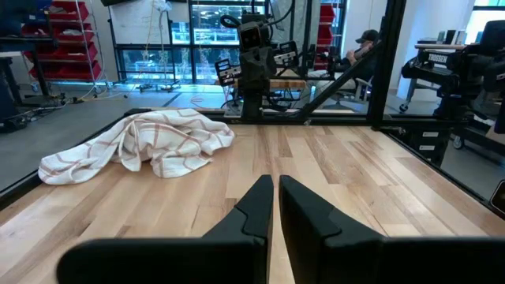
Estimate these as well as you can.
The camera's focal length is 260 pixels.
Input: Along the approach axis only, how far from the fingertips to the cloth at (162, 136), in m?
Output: Around 0.378 m to go.
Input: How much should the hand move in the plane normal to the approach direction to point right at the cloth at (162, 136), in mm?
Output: Move the gripper 193 mm left and 101 mm down.
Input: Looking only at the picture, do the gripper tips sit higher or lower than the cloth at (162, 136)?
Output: In the picture, the gripper tips appear lower than the cloth at (162, 136).
